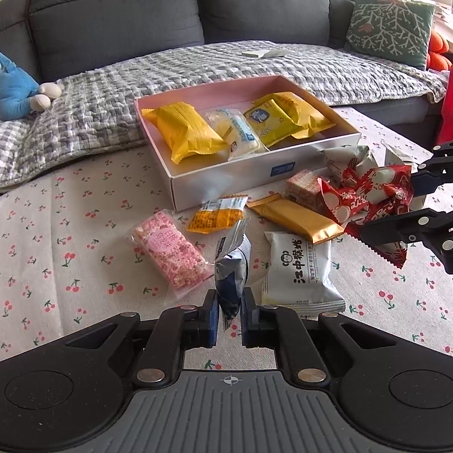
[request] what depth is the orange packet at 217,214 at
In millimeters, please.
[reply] 244
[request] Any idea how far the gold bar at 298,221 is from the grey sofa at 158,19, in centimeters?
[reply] 84.7
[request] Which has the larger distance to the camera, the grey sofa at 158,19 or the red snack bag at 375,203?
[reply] grey sofa
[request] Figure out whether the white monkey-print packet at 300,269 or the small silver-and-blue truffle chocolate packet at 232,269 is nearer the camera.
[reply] small silver-and-blue truffle chocolate packet
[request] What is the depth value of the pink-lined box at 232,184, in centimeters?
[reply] 28.3
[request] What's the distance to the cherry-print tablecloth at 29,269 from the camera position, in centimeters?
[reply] 22.6
